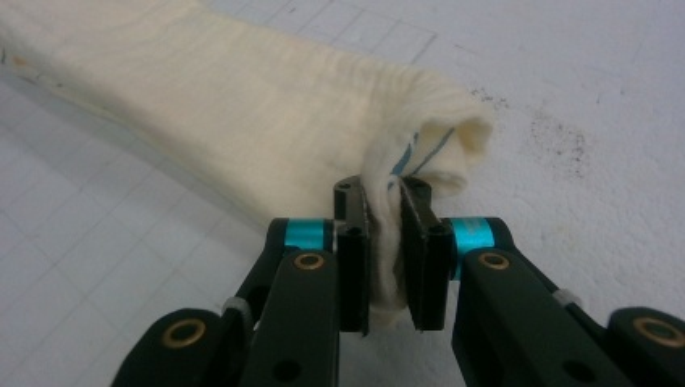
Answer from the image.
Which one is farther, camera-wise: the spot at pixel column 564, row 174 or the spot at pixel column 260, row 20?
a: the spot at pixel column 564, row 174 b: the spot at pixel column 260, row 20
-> b: the spot at pixel column 260, row 20
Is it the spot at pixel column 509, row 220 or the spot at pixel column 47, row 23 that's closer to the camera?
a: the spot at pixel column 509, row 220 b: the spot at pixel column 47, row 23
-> a: the spot at pixel column 509, row 220
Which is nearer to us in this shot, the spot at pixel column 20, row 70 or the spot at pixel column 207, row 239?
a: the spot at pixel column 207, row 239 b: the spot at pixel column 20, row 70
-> a: the spot at pixel column 207, row 239
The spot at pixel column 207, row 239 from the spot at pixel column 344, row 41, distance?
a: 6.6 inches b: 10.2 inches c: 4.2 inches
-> c: 4.2 inches
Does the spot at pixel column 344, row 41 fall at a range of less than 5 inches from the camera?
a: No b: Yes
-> a: No
